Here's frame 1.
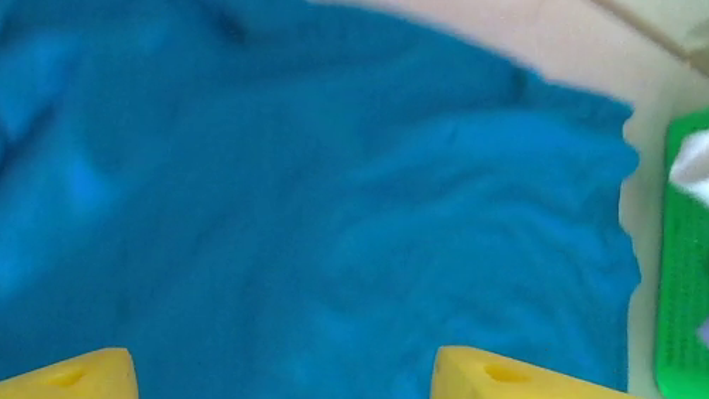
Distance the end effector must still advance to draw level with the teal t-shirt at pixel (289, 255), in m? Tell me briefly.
Around 0.219 metres to go.
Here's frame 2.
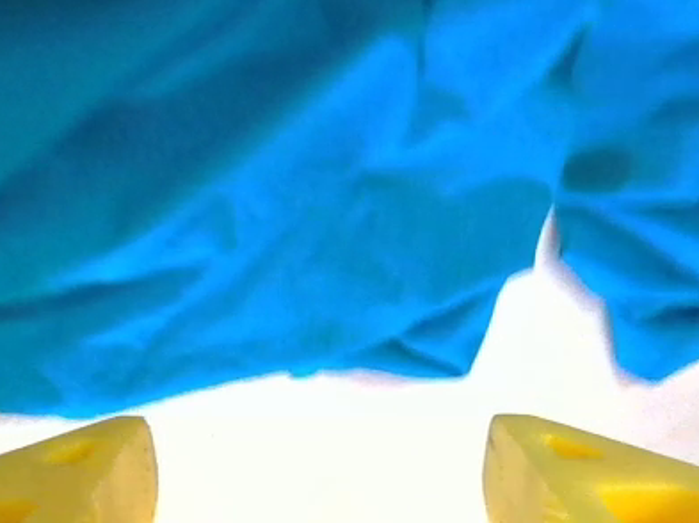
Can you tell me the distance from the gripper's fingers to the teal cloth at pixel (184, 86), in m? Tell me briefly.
About 0.092 metres from the teal cloth at pixel (184, 86).
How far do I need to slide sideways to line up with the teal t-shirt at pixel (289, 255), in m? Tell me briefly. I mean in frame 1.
0.006 metres right.
